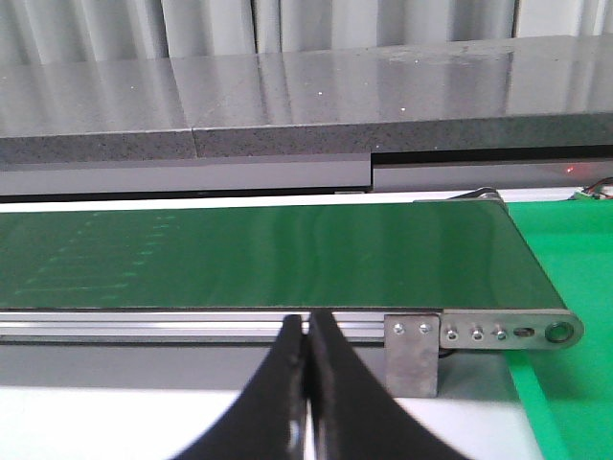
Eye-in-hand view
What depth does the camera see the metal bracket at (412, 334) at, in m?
Somewhere near 0.297 m.
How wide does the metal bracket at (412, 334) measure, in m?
Best guess: 0.033 m.
